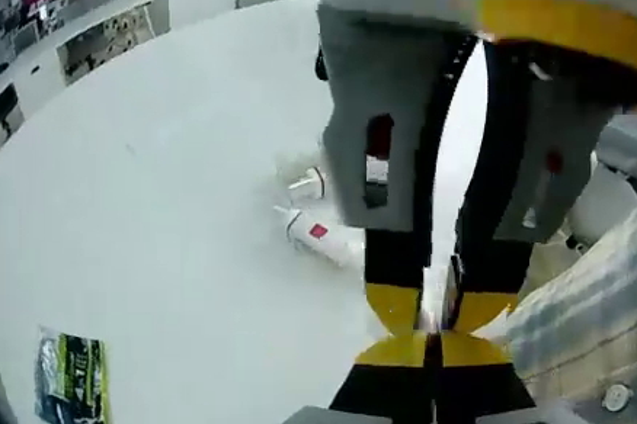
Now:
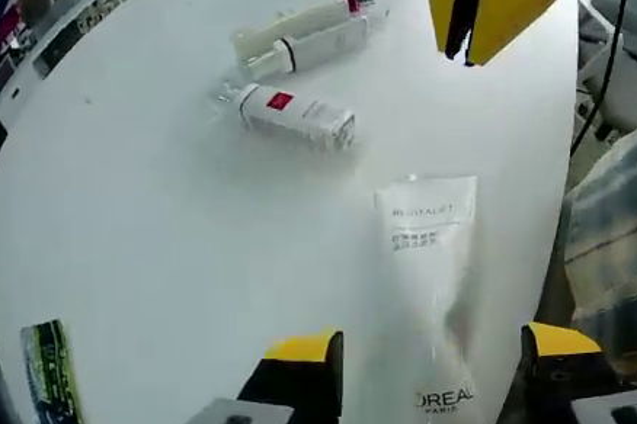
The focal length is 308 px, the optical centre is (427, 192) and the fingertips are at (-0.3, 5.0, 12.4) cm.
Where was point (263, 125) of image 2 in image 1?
[304, 245]
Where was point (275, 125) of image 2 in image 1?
[314, 250]
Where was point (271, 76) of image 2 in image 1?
[305, 197]
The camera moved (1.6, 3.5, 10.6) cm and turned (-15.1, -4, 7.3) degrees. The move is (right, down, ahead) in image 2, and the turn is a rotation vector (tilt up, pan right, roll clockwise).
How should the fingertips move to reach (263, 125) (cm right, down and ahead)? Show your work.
Same point in image 1: (304, 245)
Lens distortion: too large to triangulate
Estimated depth ≈ 18.9 cm
Right of the camera ≈ -11.4 cm
Down from the camera ≈ -4.7 cm
From the fingertips = (right, down, depth) - fingertips = (-11.4, -4.7, 18.9) - (-0.3, 5.0, 12.4) = (-11.1, -9.7, 6.5) cm
If I closed now, would that point be between the fingertips? no
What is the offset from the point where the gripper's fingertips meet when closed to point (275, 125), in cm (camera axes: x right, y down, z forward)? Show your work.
Same point in image 1: (314, 250)
Lens distortion: too large to triangulate
Estimated depth ≈ 18.5 cm
Right of the camera ≈ -10.2 cm
Down from the camera ≈ -4.5 cm
From the fingertips = (right, down, depth) - fingertips = (-10.2, -4.5, 18.5) - (-0.3, 5.0, 12.4) = (-9.9, -9.5, 6.1) cm
If I closed now, would that point be between the fingertips? no
